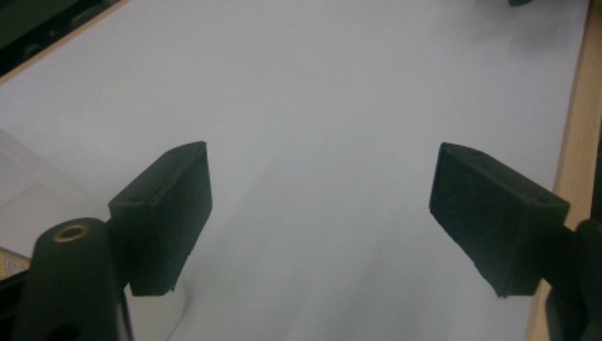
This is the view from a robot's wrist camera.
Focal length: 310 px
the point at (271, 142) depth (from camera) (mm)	239
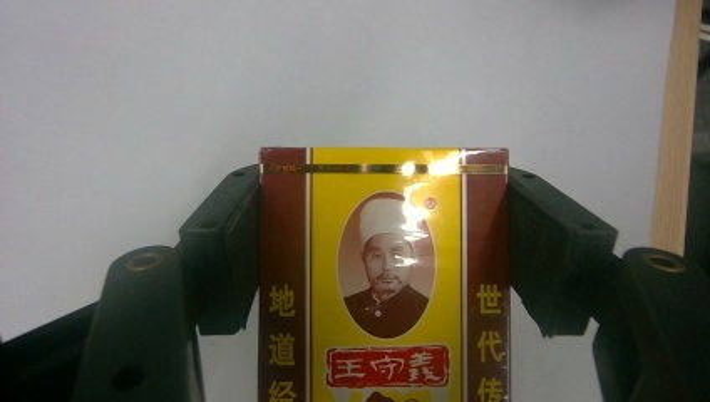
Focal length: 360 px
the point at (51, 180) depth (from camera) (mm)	156
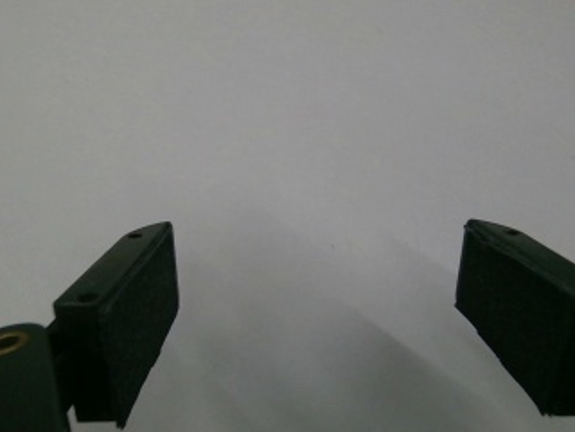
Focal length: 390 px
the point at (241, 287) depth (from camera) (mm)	125
